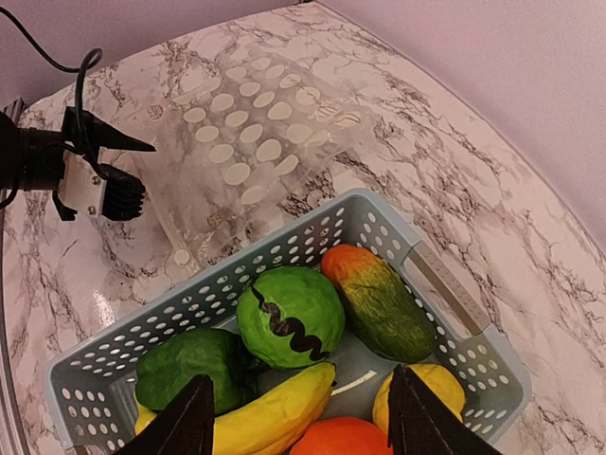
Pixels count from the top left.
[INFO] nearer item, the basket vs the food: The food
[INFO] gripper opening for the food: 7 cm
